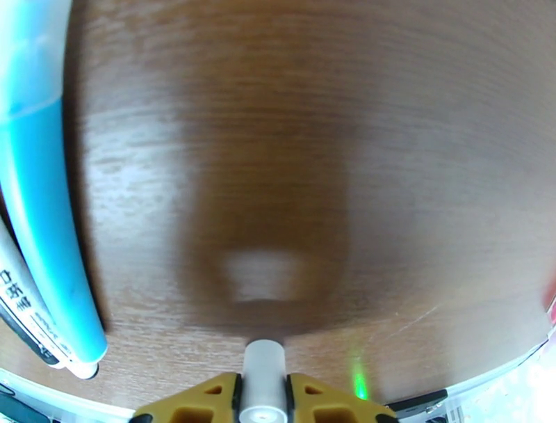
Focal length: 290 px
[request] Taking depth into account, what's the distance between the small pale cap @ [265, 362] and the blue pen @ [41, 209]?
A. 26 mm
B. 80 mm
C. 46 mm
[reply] B
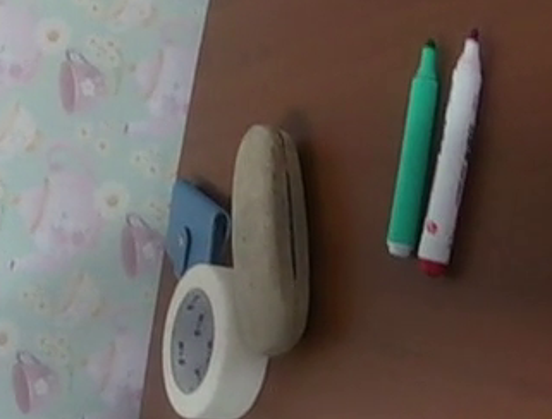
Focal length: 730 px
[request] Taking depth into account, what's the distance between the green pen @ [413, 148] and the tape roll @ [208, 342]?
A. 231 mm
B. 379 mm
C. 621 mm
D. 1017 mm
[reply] A
